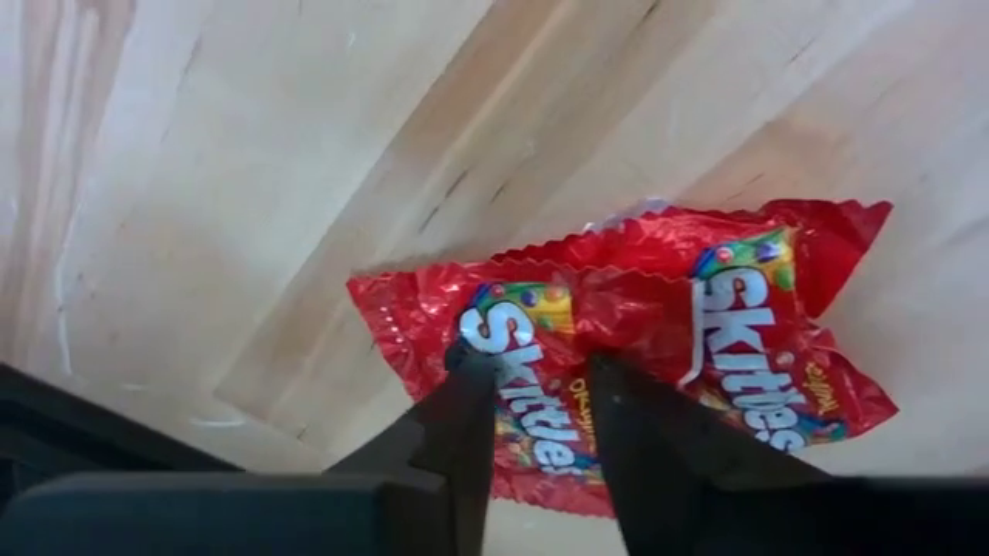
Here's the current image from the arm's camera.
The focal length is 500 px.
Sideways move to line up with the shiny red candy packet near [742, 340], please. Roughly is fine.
Right: 3 centimetres
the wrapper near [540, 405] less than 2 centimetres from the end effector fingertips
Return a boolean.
True
